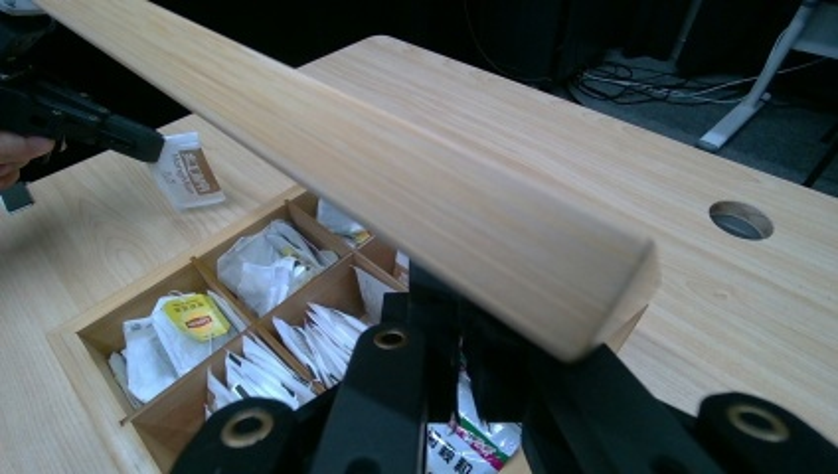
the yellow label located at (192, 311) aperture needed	0.9 inches
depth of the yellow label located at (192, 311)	9.7 inches
